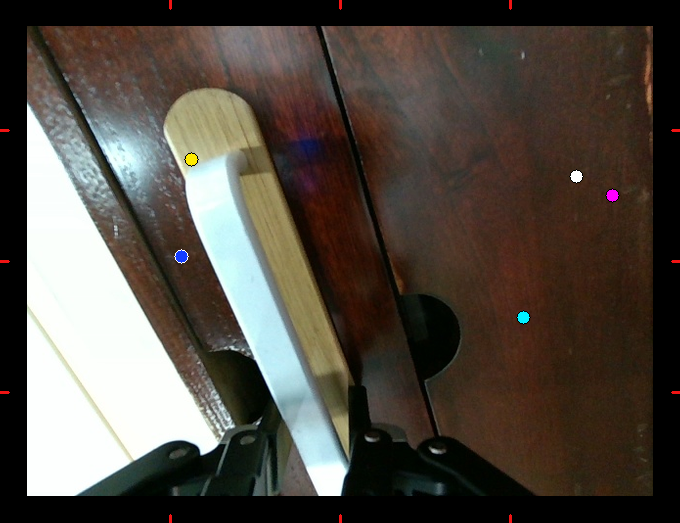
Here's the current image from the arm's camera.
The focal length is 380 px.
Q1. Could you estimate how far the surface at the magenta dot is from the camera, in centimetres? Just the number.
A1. 14.0

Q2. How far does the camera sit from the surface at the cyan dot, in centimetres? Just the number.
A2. 15.5

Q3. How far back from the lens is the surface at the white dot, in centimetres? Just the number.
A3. 13.7

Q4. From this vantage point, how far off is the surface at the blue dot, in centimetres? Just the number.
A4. 14.1

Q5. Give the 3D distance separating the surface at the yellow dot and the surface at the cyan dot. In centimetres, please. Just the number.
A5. 13.9

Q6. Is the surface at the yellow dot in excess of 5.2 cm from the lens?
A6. yep

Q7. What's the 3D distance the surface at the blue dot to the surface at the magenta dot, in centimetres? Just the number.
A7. 16.2

